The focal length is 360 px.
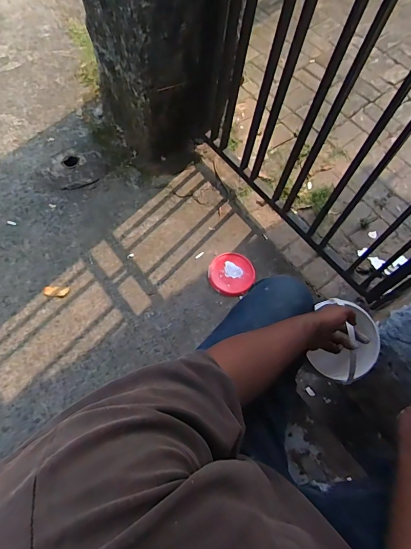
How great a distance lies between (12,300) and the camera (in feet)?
4.34

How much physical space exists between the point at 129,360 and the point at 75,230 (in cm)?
59.6

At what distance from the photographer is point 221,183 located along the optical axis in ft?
5.25

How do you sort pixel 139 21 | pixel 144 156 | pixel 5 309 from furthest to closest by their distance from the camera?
pixel 144 156
pixel 5 309
pixel 139 21

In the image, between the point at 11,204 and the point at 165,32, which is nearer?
the point at 165,32

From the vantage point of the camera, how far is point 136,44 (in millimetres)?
1178

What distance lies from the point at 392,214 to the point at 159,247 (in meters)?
1.03

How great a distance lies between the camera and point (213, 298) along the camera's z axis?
4.530 feet

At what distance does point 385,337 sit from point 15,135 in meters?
1.74

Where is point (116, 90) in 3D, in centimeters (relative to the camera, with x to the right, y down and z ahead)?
(-37.5, -77.3, 149.5)

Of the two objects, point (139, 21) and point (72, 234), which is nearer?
point (139, 21)

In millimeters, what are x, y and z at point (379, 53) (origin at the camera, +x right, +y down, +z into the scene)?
(1053, -1335, 2155)

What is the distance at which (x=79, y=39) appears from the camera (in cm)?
200.4

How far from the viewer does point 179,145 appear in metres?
1.58

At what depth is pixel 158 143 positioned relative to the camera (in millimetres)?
1528

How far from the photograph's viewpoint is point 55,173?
1.56m

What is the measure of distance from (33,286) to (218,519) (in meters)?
1.32

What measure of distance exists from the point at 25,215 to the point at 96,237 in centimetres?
31.0

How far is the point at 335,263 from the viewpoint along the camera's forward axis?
1.33m

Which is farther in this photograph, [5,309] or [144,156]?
[144,156]

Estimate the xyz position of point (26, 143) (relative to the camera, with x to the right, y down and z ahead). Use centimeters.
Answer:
(-82.4, -60.0, 163.8)

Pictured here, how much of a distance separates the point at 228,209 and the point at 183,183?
23.6 cm

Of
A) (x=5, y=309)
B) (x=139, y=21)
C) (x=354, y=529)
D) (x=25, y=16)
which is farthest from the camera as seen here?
(x=25, y=16)
